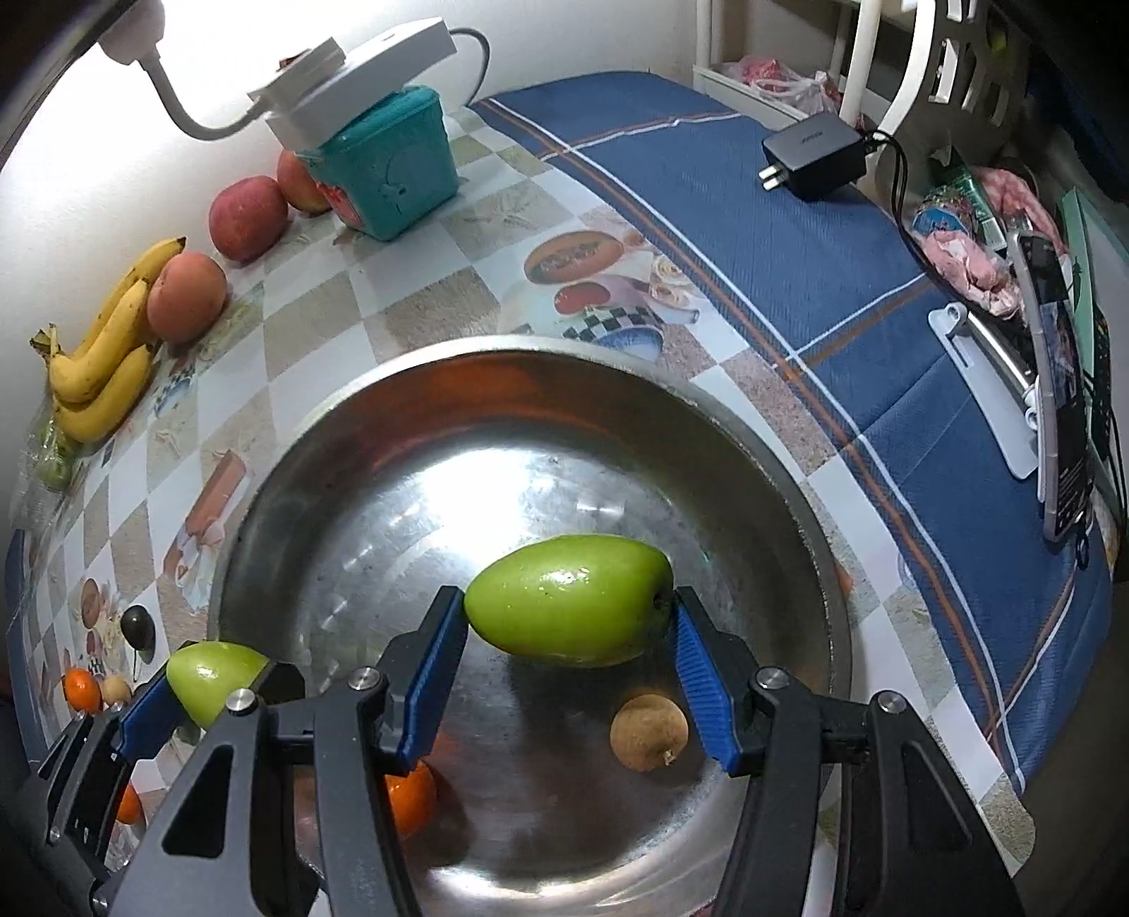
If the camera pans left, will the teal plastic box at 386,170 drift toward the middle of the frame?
yes

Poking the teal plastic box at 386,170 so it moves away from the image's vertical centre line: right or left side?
right

